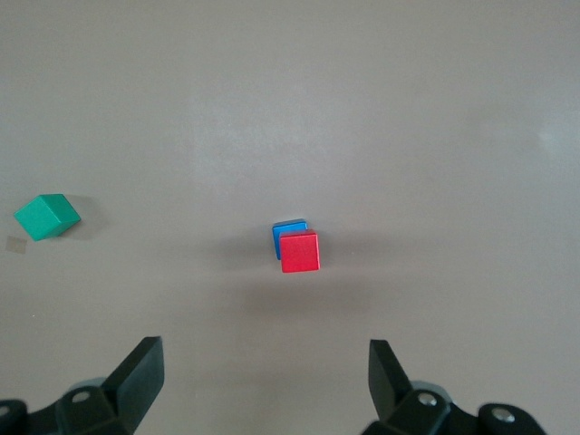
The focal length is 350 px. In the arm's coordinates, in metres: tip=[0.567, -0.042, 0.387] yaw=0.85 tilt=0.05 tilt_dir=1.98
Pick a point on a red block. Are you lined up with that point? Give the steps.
Red block: at (299, 245)
Where the gripper would land: (277, 243)
Offset right in the picture ≈ 0.028 m
Offset up in the picture ≈ 0.005 m
Picture right, in the arm's axes = (cos(yaw), sin(yaw)) = (cos(0.85), sin(0.85)) = (0.660, 0.751)
Picture up, in the arm's axes = (-sin(yaw), cos(yaw)) = (-0.751, 0.660)
Move = offset right · picture right + offset up · picture up = 0.028 · (0.660, 0.751) + 0.005 · (-0.751, 0.660) = (0.015, 0.024) m
Target = tip + move = (0.567, -0.042) + (0.015, 0.024) = (0.582, -0.018) m
Length of the move = √(0.015² + 0.024²) = 0.028 m
Lined up (within 0.02 m)? 0.028 ≥ 0.02, so no
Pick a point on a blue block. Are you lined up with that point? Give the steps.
Blue block: at (291, 226)
Where the gripper would land: (277, 243)
Offset right in the picture ≈ 0.019 m
Offset up in the picture ≈ 0.024 m
Picture right, in the arm's axes = (cos(yaw), sin(yaw)) = (cos(0.85), sin(0.85)) = (0.660, 0.751)
Picture up, in the arm's axes = (-sin(yaw), cos(yaw)) = (-0.751, 0.660)
Move = offset right · picture right + offset up · picture up = 0.019 · (0.660, 0.751) + 0.024 · (-0.751, 0.660) = (-0.005, 0.030) m
Target = tip + move = (0.567, -0.042) + (-0.005, 0.030) = (0.562, -0.012) m
Length of the move = √((-0.005)² + 0.030²) = 0.030 m
Lined up (within 0.02 m)? 0.030 ≥ 0.02, so no
